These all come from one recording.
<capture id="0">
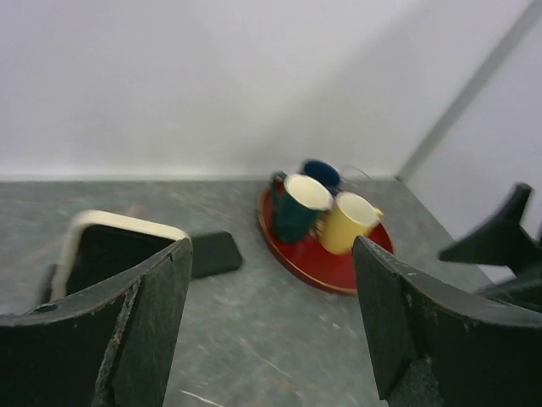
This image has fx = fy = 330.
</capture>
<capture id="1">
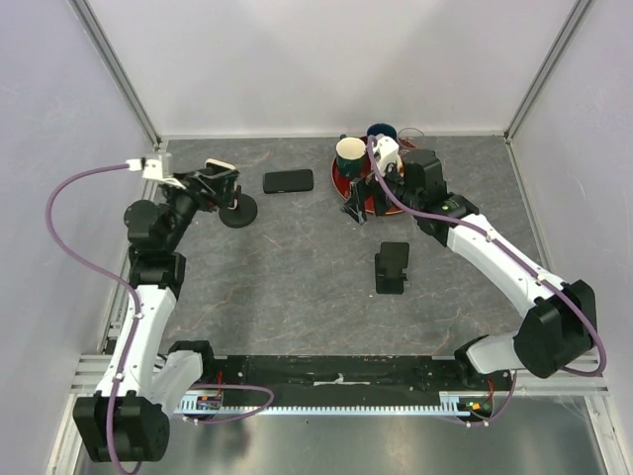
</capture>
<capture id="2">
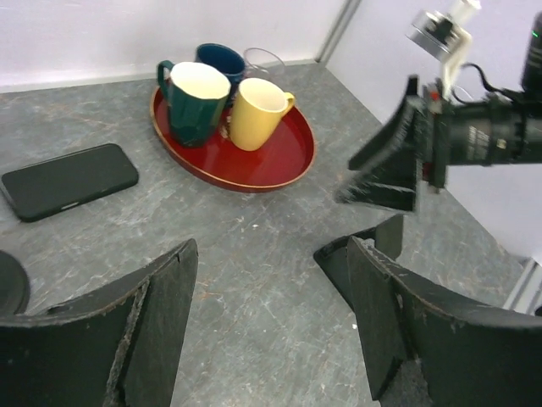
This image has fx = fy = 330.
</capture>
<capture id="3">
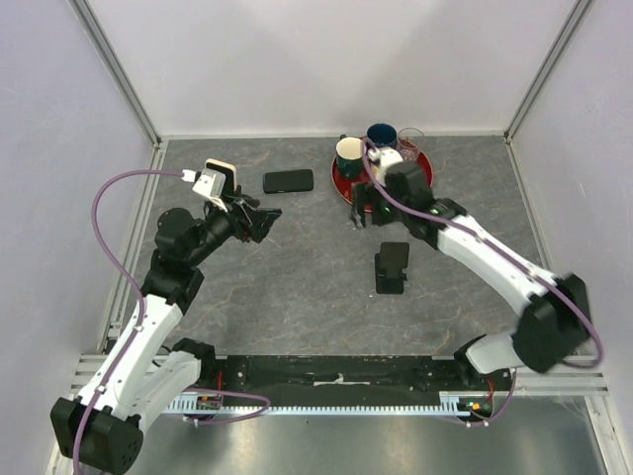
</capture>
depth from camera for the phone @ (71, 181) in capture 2 around 42.3 centimetres
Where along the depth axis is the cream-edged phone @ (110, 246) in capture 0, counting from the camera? around 22.2 centimetres
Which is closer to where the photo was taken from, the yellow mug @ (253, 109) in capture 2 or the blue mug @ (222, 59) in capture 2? the yellow mug
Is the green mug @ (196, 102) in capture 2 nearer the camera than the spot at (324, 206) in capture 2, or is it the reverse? the green mug @ (196, 102) in capture 2
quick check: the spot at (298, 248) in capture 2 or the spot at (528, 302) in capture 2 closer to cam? the spot at (298, 248) in capture 2
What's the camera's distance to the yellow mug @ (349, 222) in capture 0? around 58.1 centimetres
